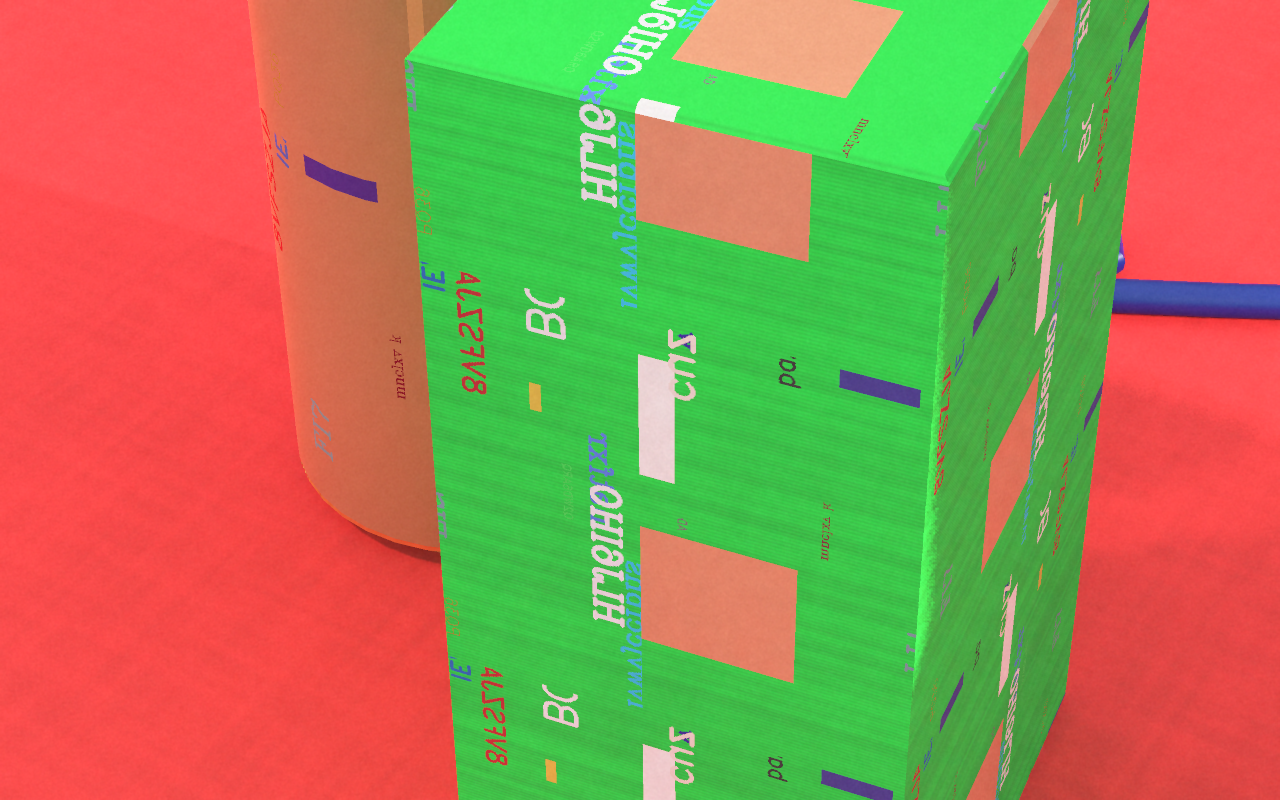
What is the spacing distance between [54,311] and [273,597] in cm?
9.3

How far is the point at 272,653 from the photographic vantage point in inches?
18.48

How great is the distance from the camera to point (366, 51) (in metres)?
0.420

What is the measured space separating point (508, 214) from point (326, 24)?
10.8cm

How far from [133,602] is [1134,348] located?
0.189 m

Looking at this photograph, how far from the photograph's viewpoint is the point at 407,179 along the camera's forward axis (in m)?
0.433

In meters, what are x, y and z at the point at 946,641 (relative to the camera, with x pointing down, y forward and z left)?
(0.030, 0.356, -0.038)

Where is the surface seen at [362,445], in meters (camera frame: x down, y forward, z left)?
(0.008, 0.473, 0.046)

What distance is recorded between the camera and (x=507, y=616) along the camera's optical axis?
0.365m

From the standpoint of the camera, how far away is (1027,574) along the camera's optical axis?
399 millimetres

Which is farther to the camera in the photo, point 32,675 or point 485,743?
point 32,675

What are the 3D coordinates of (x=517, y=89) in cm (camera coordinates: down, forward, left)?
(-3.4, 31.2, 1.3)

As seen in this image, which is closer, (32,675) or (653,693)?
(653,693)

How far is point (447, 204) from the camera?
12.85 inches

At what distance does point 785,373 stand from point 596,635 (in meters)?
0.056

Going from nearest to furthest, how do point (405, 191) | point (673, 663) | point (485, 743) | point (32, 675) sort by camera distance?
1. point (673, 663)
2. point (485, 743)
3. point (405, 191)
4. point (32, 675)

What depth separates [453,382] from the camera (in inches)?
13.53

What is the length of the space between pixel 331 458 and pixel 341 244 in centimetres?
4.9

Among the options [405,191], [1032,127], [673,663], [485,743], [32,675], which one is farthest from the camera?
[32,675]

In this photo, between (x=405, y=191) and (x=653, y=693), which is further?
(x=405, y=191)

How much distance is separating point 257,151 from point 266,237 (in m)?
0.030

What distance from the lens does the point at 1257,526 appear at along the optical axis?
0.491 meters

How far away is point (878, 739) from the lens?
0.351 meters
